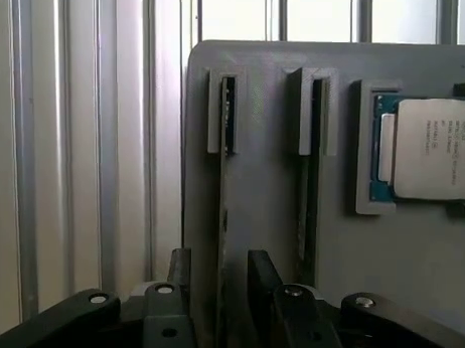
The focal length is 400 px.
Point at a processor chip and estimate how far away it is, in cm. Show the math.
Location: (441, 132)
Endpoints: (437, 199), (443, 98)
Apparent size = √((443 − 437)² + (199 − 98)²) = 101 px
Real size ≈ 4.2 cm
Distance = focal length × real size ÷ apparent size = 400 × 4.2 ÷ 101 = 16.6 cm
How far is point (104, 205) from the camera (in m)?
0.191
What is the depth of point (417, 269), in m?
0.181
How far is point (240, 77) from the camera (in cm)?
15.5
